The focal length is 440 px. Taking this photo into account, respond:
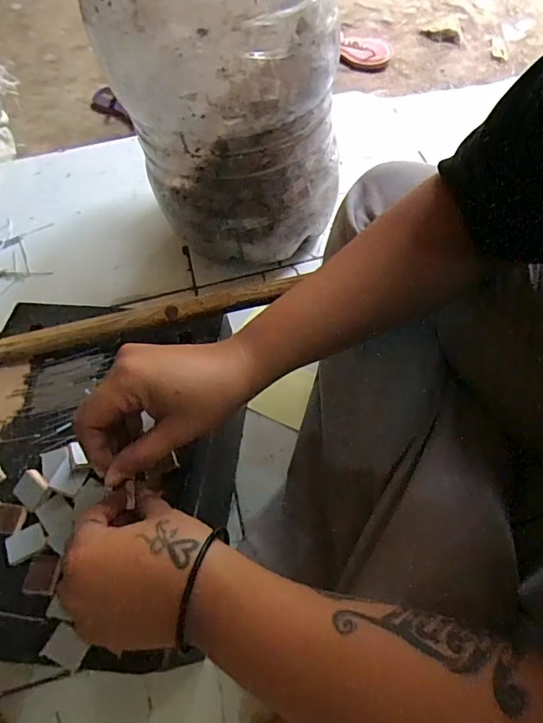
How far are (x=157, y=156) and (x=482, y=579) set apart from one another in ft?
1.653

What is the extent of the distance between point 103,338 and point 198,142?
0.213 m

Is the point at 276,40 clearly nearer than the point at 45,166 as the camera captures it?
Yes

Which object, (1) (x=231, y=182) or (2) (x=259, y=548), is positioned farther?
(1) (x=231, y=182)

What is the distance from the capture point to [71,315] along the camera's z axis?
1.437 feet

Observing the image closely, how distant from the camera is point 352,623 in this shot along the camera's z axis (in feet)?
0.659

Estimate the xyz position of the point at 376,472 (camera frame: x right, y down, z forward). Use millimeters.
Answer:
(88, 92, 354)

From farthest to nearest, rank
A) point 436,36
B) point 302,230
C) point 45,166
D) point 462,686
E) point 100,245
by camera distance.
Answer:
point 436,36, point 45,166, point 100,245, point 302,230, point 462,686

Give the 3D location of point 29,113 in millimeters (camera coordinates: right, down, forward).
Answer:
(-547, -568, 1096)

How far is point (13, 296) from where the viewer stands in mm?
638

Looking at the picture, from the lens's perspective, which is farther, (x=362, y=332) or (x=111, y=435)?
(x=362, y=332)

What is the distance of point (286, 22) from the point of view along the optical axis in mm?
377

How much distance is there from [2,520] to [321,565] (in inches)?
9.28

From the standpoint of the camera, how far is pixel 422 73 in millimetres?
1004

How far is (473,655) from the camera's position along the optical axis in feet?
0.593

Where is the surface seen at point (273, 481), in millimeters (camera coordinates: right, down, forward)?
(5, 127, 463)

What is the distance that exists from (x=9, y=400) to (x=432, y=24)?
4.072 feet

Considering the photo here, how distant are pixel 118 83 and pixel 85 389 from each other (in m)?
0.286

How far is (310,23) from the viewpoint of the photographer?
15.57 inches

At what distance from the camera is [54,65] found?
3.845 feet

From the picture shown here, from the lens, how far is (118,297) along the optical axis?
2.061ft

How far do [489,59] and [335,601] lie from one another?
4.096ft

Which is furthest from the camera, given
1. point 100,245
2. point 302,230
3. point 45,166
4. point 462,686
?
point 45,166
